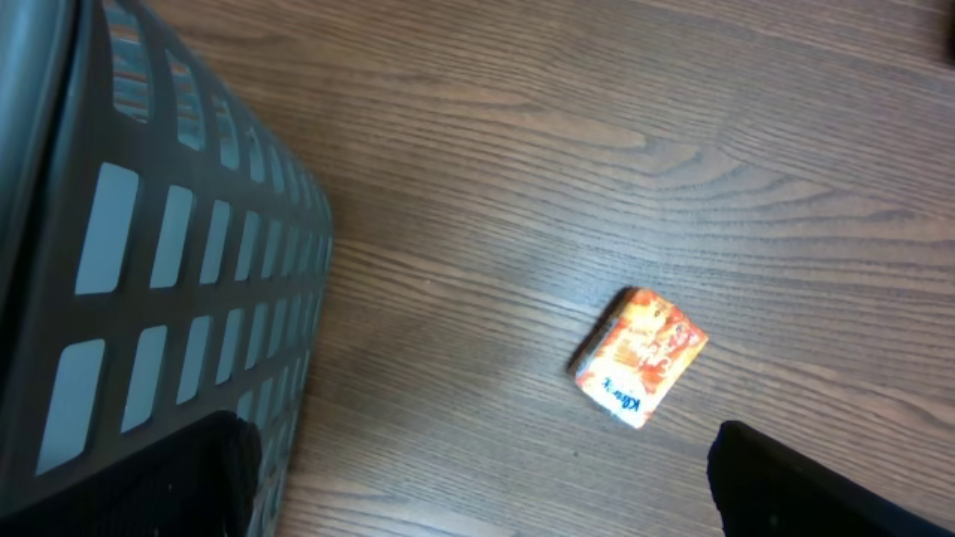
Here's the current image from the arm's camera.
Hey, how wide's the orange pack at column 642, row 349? About 3.0 in
